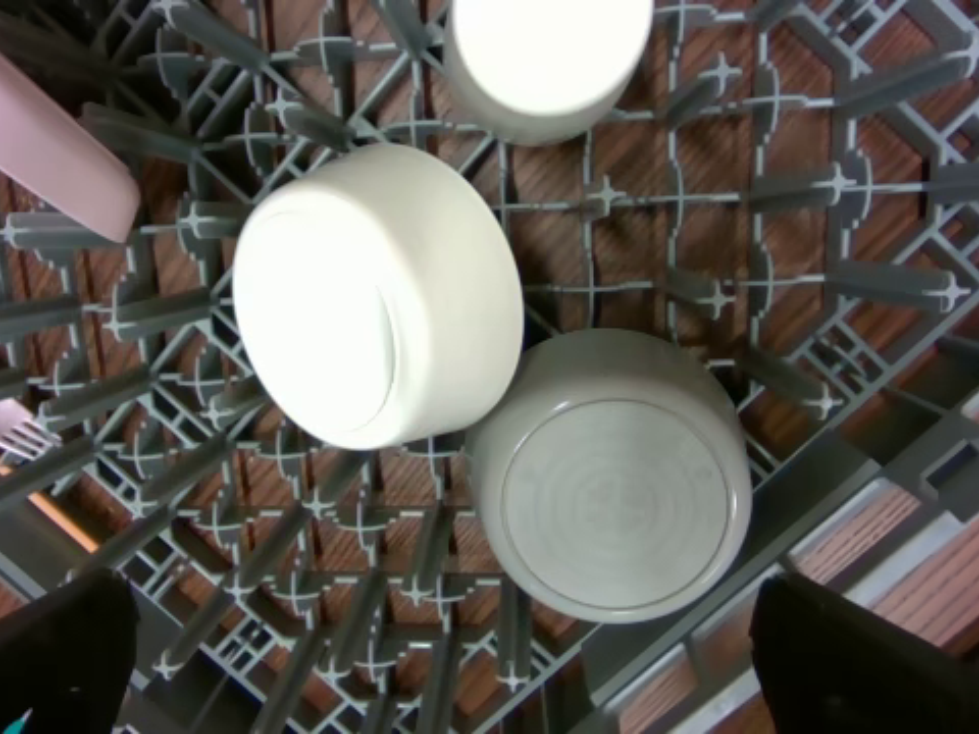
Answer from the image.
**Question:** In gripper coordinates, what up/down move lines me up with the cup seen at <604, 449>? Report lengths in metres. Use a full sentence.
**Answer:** The up/down offset of the cup seen at <604, 449> from the tool axis, in the gripper frame, is 0.056m down.

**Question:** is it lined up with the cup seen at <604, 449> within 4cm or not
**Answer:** no

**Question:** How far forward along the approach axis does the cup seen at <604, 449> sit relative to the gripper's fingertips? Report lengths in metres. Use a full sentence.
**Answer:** The cup seen at <604, 449> lies ahead of the gripper tips, along the gripper axis, by 0.133m.

